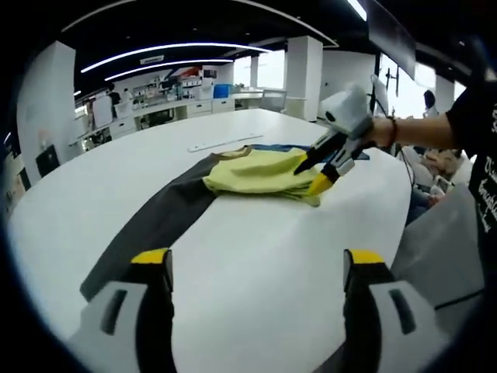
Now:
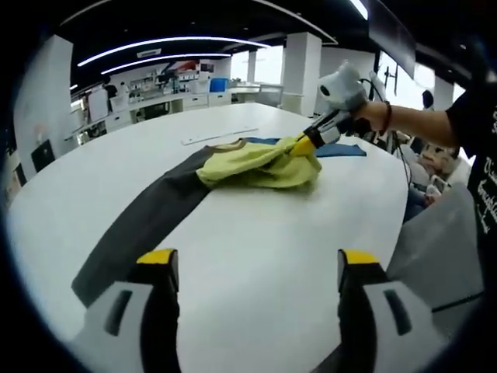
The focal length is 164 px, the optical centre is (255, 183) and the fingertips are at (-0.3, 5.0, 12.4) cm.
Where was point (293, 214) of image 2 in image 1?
[298, 220]
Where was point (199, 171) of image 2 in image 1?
[205, 178]
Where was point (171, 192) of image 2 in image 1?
[178, 199]
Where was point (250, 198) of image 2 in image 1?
[255, 205]
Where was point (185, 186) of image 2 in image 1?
[191, 192]
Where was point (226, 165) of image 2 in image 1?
[232, 173]
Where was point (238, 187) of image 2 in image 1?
[244, 194]
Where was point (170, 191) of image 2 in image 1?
[177, 198]
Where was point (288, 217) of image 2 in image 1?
[293, 224]
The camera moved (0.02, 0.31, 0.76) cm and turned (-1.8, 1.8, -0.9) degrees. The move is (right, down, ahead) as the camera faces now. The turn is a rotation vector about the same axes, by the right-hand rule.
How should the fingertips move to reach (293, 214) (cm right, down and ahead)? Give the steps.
In image 1: (298, 220)
Lens distortion: small
With the camera's turn undone = (298, 220) rotated by (1.8, -1.8, 0.9) degrees = (292, 215)
Parallax in x = 292 − 293 = -1 px, too small to triangulate
Estimated depth ≈ 26.7 cm
Right of the camera = (x − centre x) × depth / focal length = (293 − 255) × 26.7 / 164 = 6.2 cm
Down from the camera = (y − centre y) × depth / focal length = (214 − 183) × 26.7 / 164 = 5.0 cm
From the fingertips = (right, down, depth) − fingertips = (6.2, 5.0, 26.7) − (-0.3, 5.0, 12.4) = (6.5, 0.0, 14.3) cm
Would closing now pinch that exact spot? no
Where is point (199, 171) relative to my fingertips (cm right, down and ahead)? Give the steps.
In image 1: (205, 178)
Lens distortion: small
With the camera's turn undone = (205, 178) rotated by (1.8, -1.8, 0.9) degrees = (199, 172)
Parallax in y = 172 − 171 = 1 px, too small to triangulate
Estimated depth ≈ 30.0 cm
Right of the camera ≈ -10.8 cm
Down from the camera ≈ -2.4 cm
From the fingertips = (right, down, depth) − fingertips = (-10.8, -2.4, 30.0) − (-0.3, 5.0, 12.4) = (-10.5, -7.4, 17.6) cm
Would closing now pinch that exact spot? no
